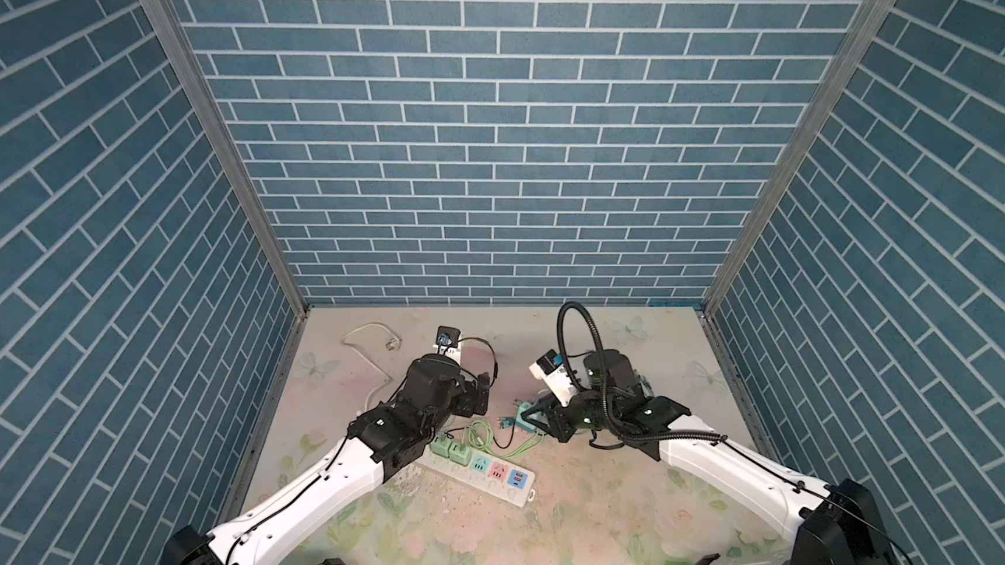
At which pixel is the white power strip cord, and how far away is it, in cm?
(396, 340), 113.7 cm
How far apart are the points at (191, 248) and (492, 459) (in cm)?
72.1
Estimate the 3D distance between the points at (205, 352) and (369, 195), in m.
0.487
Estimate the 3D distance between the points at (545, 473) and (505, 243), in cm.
57.7
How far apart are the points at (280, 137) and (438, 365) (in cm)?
68.7
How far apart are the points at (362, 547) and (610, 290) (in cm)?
90.5
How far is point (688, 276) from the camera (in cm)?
120.5
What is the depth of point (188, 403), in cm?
79.9
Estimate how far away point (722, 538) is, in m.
0.839
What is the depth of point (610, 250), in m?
1.137
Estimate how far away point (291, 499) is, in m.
0.460
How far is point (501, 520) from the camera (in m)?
0.859
